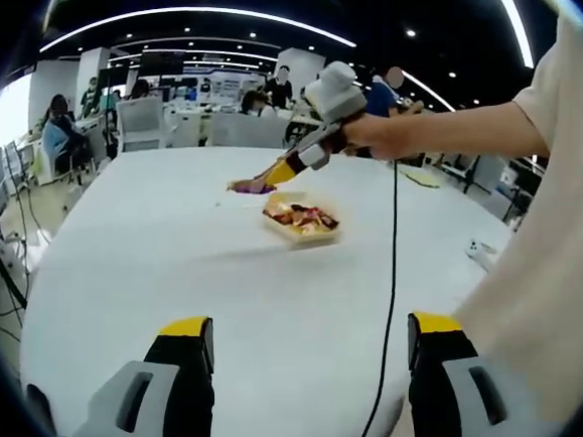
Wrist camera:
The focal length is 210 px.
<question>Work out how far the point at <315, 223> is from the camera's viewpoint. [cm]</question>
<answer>About 51.3 cm.</answer>
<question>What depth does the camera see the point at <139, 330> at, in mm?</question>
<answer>About 220 mm.</answer>
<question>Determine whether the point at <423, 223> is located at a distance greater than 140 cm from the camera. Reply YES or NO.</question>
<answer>NO.</answer>
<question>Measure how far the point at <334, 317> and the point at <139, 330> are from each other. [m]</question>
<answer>About 0.309 m.</answer>
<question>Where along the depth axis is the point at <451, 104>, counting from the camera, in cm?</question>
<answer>About 385.1 cm.</answer>
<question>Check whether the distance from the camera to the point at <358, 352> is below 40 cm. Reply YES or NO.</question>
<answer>YES.</answer>
